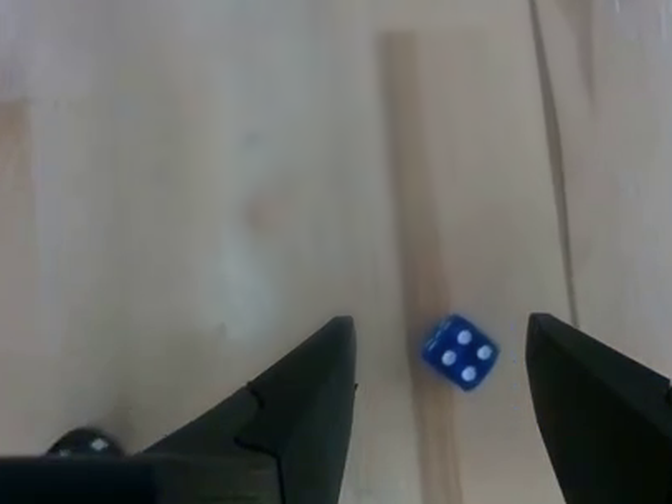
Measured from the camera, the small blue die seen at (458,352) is 130mm away.
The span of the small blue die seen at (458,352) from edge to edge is 18mm.
